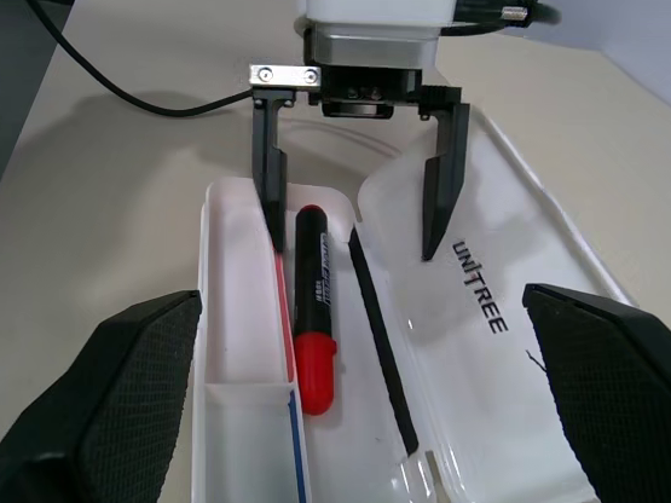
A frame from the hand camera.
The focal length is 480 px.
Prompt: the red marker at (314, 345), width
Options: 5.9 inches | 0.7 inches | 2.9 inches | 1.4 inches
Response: 0.7 inches

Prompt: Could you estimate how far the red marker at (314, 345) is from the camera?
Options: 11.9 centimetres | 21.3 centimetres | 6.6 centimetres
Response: 21.3 centimetres

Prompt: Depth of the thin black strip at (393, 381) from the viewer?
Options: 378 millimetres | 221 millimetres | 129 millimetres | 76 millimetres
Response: 221 millimetres

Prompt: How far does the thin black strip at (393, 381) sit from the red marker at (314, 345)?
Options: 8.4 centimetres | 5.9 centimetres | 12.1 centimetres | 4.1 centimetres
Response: 4.1 centimetres

